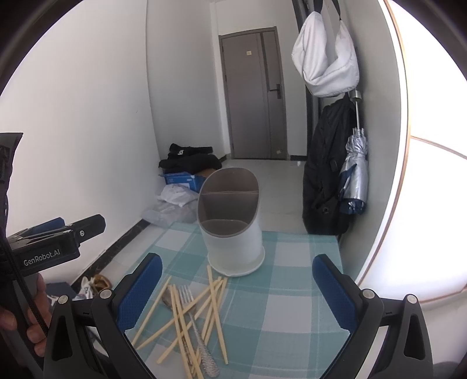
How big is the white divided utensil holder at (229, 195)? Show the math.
True span ≈ 20.7 cm
Edges: (225, 168), (235, 276)
Span in pixels = sqrt((235 - 225)^2 + (276 - 168)^2) = 108 px
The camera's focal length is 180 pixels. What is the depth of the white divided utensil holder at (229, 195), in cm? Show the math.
Depth = focal length * true span / span in pixels = 180 * 20.7 / 108 = 34.5 cm
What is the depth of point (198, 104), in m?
1.837
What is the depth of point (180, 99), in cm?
151.2
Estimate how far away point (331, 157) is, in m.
0.443
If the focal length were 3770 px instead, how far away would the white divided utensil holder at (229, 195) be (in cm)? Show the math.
Depth = focal length * true span / span in pixels = 3770 * 20.7 / 108 = 722.6 cm
